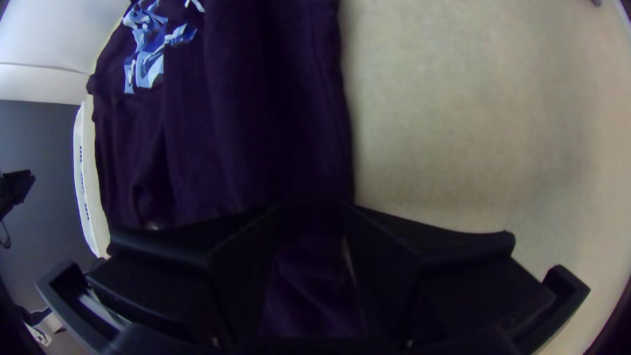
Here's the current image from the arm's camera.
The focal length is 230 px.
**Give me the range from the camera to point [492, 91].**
9.7cm

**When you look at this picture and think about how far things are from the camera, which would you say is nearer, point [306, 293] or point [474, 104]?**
point [474, 104]

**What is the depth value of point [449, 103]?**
10.8cm

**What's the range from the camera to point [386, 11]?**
11.9cm

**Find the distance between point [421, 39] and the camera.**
11.2cm

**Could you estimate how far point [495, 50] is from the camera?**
9.4cm

